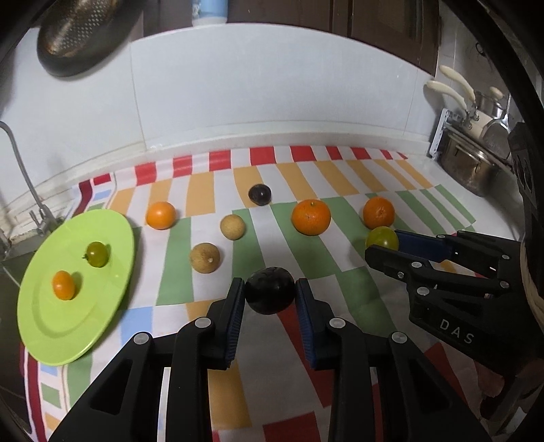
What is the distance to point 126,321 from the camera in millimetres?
144

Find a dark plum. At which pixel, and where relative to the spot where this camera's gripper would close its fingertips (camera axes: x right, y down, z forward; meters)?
(260, 194), offset (-0.011, -0.079, 0.119)

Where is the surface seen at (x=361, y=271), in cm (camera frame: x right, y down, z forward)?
(9.2, 4.1, 19.3)

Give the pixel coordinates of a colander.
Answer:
(84,37)

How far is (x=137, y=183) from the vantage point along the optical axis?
303 millimetres

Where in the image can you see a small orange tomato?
(63, 285)

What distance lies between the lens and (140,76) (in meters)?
0.212

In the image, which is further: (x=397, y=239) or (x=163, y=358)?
(x=397, y=239)

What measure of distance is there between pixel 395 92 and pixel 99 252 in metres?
0.602

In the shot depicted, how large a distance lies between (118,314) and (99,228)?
0.130 metres

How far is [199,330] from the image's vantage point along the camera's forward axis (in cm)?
7.0

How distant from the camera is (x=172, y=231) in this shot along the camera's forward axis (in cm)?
22.6

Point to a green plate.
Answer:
[45, 315]

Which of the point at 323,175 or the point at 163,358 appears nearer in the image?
the point at 163,358

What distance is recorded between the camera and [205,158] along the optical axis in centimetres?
32.9

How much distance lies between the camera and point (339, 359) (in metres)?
0.059

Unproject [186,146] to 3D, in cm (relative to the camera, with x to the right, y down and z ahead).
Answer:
(-14.2, -14.3, 31.5)

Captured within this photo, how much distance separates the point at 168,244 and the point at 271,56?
322mm

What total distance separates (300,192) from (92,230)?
11.70 inches

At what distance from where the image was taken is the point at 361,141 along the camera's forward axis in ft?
1.288

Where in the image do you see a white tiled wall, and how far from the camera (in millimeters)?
[272, 96], 306 millimeters

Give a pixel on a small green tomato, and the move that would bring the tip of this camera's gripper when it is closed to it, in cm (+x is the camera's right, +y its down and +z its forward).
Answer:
(97,254), offset (-18.2, -1.0, 3.5)
